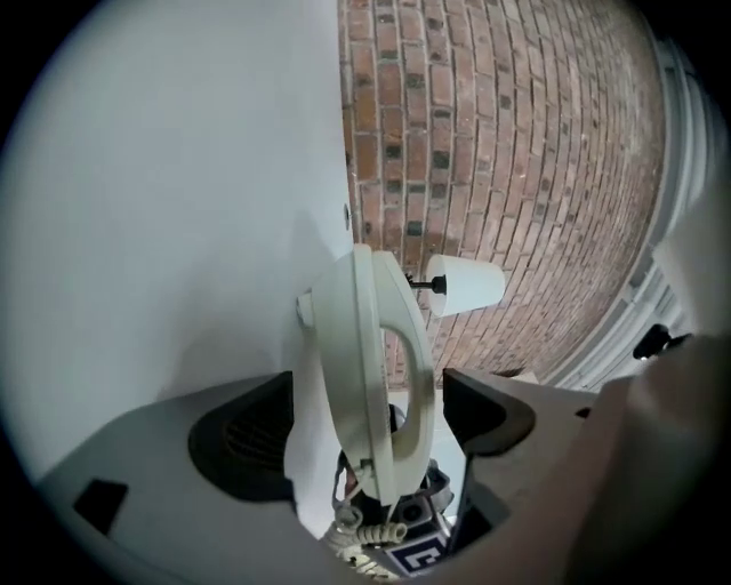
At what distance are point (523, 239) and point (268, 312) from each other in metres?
0.669

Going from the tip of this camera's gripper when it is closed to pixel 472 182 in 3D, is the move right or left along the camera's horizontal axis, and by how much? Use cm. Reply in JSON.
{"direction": "right", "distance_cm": 25.6}

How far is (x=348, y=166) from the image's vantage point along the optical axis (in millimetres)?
352

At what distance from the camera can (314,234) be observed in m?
0.190

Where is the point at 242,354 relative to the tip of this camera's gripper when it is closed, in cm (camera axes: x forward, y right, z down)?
(-2.9, -7.8, -1.7)

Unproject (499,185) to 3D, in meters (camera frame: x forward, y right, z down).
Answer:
(0.347, 0.348, -0.275)

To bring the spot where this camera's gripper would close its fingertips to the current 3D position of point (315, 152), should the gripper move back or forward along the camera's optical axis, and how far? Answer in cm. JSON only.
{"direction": "forward", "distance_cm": 6.4}

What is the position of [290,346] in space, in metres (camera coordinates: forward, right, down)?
(0.134, -0.065, 0.048)

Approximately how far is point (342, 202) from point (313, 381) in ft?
1.005

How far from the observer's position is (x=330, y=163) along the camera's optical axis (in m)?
0.234

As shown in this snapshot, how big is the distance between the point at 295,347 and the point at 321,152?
9.54 inches

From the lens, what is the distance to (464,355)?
802 mm

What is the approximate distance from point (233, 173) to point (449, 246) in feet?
1.661

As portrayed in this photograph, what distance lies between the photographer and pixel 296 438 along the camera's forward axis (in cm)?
12.1

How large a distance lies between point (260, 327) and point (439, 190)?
46.0cm

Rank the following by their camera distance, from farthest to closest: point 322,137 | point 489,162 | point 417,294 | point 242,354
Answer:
point 417,294, point 489,162, point 322,137, point 242,354

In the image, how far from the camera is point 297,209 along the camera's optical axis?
5.71 inches

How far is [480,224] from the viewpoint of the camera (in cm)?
41.7

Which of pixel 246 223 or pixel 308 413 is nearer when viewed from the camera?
pixel 246 223

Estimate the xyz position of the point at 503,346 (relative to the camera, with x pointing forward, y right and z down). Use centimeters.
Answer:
(76.1, 72.8, 30.8)

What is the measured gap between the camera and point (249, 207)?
0.277 feet

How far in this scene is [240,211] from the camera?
3.05 inches

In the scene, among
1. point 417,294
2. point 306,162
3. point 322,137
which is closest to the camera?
point 306,162

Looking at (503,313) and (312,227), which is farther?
(503,313)

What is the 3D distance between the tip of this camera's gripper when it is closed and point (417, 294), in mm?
491

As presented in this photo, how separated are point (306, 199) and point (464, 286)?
0.335 metres

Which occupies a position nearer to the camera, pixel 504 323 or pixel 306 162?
pixel 306 162
